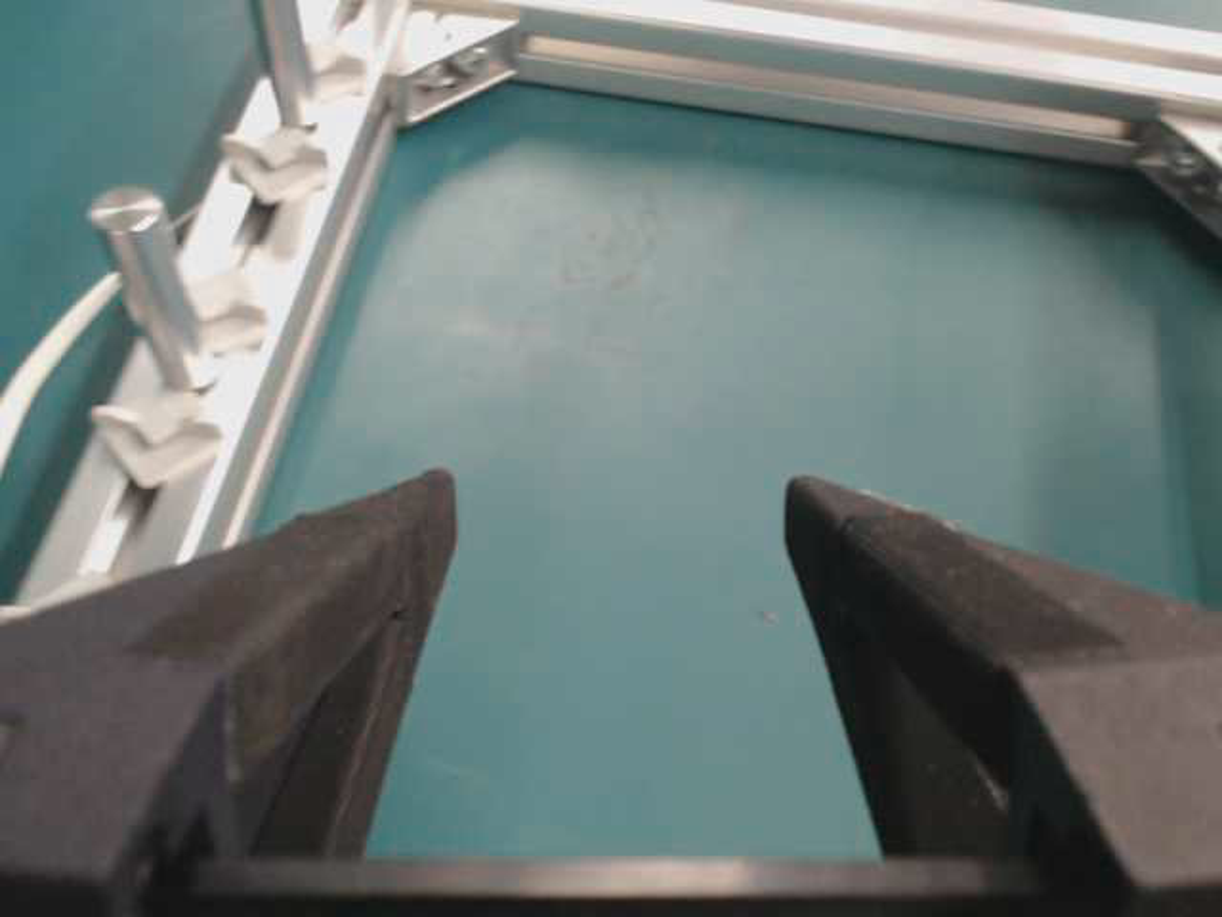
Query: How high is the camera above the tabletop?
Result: Approx. 24.6 centimetres
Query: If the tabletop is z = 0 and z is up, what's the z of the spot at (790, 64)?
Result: Approx. 1.8 centimetres
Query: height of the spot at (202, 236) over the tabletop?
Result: Approx. 3.1 centimetres
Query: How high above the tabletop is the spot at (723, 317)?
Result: Approx. 0.0 centimetres
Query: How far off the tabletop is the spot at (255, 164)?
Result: Approx. 3.5 centimetres
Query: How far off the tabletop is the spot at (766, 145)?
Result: Approx. 0.0 centimetres
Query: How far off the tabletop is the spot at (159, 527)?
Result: Approx. 3.0 centimetres
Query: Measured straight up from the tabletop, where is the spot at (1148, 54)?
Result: Approx. 2.5 centimetres
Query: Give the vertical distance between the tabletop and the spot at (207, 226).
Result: Approx. 3.1 centimetres
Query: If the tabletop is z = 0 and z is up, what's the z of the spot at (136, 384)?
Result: Approx. 3.3 centimetres
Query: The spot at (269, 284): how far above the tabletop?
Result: Approx. 3.1 centimetres
